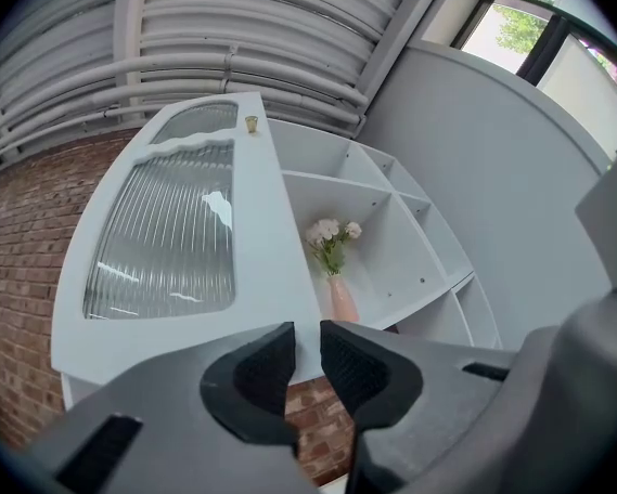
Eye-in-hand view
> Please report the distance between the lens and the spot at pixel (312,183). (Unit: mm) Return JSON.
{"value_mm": 362}
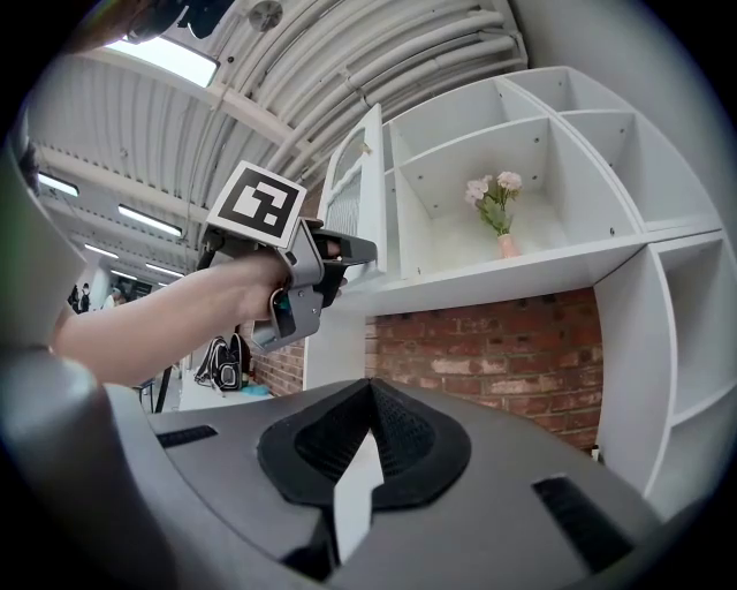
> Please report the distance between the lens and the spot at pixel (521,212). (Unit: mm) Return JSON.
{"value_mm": 376}
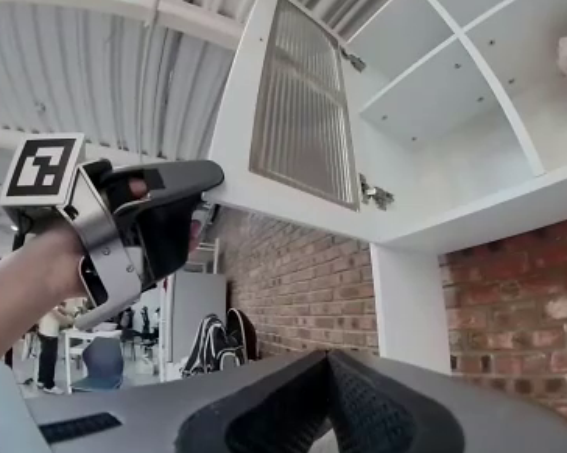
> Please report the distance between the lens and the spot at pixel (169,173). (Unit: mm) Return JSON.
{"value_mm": 201}
